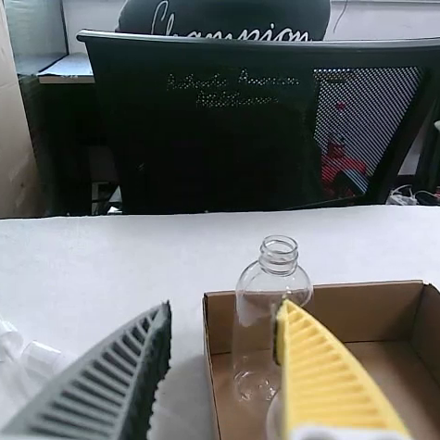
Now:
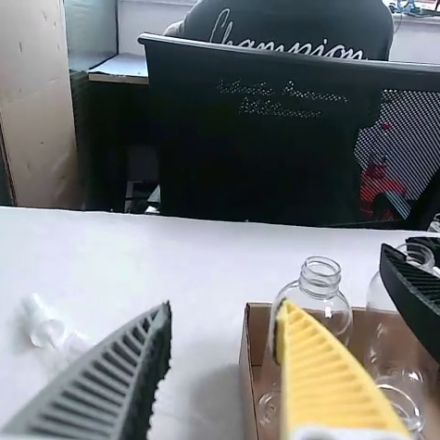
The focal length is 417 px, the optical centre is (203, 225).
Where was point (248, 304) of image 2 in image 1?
[206, 294]
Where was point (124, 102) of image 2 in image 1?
[79, 103]
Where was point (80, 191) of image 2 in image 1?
[42, 197]
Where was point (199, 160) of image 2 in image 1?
[155, 155]
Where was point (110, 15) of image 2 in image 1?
[56, 15]
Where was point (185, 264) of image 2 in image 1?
[147, 261]
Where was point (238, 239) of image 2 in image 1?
[199, 230]
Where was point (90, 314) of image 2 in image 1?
[50, 322]
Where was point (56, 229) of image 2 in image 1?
[11, 238]
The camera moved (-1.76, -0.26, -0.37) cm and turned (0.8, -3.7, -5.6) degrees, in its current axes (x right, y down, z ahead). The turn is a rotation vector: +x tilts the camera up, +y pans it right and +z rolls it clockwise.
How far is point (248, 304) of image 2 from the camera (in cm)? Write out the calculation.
In image 1: (206, 294)
Lens distortion: small
Without the rotation = (206, 294) rotated by (-0.8, 3.7, 5.6) degrees = (226, 301)
Shift in x = 226 − 248 = -22 px
Pixels from centre = 226 − 203 = 23 px
Depth = (focal length × move right − pixels from centre × move ahead) / shift = (417 × (-1.76) − 23 × (-0.37)) / (-22) = (-733.92 − (-8.51)) / (-22) = -725.41 / (-22) = 33.0 cm
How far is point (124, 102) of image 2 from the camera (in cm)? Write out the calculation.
In image 1: (79, 103)
Lens distortion: small
Without the rotation = (79, 103) rotated by (-0.8, 3.7, 5.6) degrees = (120, 101)
Shift in x = 120 − 124 = -4 px, too small to triangulate
Depth by eye ≈ 203.8 cm
